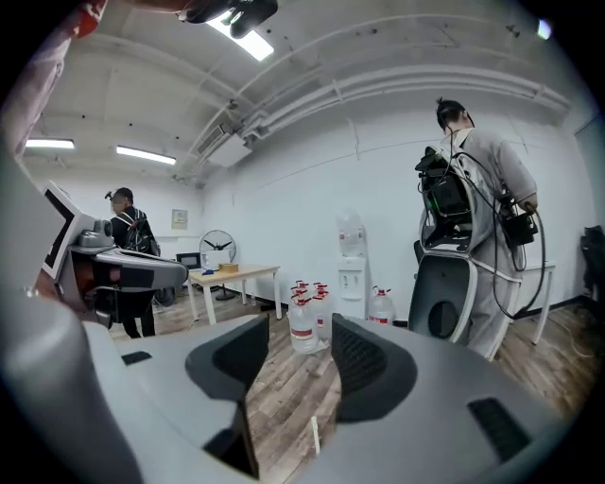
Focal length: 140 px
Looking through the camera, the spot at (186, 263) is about 5.2 ft away.
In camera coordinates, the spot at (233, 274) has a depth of 4.5 ft.
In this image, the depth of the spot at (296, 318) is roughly 3.8 ft.
